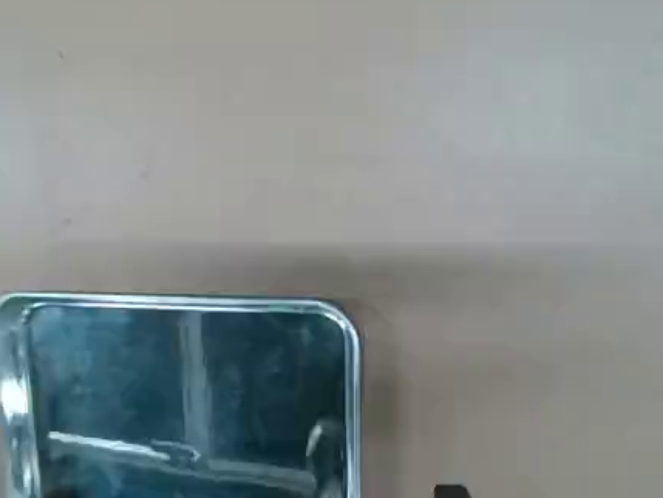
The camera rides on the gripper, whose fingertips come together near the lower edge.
### Robot, is the tray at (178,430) under 130mm from your finger tips? (yes/no)
No

